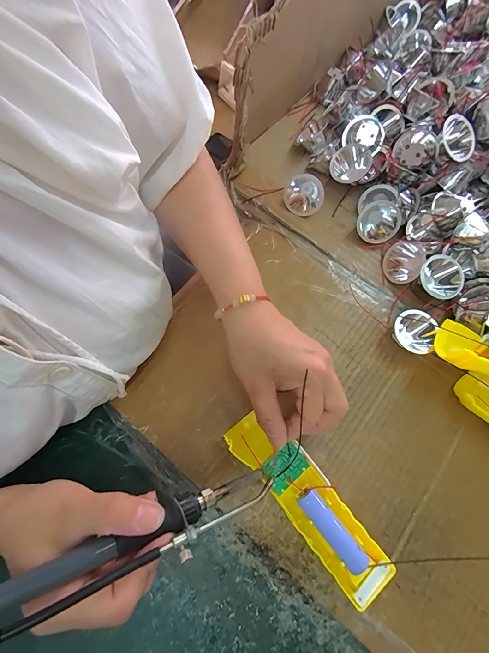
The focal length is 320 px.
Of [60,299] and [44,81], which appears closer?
[44,81]

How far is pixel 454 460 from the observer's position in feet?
0.95

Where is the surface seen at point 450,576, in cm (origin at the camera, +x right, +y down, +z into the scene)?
(16.2, 19.6, 25.3)

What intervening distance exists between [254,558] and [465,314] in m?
0.29

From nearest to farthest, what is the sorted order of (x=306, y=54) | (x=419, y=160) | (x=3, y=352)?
(x=3, y=352), (x=419, y=160), (x=306, y=54)

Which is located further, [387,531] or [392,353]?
[392,353]

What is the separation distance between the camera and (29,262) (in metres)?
0.18

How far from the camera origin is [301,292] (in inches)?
13.74

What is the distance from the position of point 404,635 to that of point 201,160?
405 mm

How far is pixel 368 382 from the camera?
31.6 cm

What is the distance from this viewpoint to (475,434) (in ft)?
0.98

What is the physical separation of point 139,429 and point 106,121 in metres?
0.24

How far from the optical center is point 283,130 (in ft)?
1.31

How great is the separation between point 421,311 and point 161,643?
35.1cm

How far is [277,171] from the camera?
0.38 metres

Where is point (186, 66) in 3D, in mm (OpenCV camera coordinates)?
(-42, -188, 234)

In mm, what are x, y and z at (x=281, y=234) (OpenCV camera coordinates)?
(42, -105, 367)

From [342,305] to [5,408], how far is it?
11.75 inches

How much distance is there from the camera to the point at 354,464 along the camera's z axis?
287 millimetres

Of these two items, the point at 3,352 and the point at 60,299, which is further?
the point at 60,299

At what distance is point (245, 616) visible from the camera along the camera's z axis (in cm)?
24.7

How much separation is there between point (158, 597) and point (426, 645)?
202 millimetres

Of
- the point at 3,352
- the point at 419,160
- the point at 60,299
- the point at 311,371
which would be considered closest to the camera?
the point at 3,352
